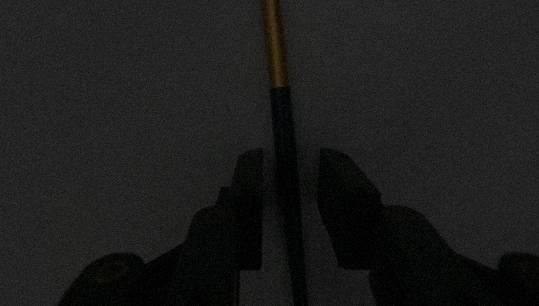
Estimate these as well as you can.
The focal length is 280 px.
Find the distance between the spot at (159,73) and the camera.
~4.4 inches.
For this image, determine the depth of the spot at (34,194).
~4.7 inches.
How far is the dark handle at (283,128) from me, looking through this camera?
~4.3 inches.
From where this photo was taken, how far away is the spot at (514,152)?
~4.6 inches.
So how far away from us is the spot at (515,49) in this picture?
~4.3 inches.
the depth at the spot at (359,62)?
~4.4 inches.
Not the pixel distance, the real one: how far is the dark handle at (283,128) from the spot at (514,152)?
~3.9 inches.
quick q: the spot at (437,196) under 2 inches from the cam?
No.
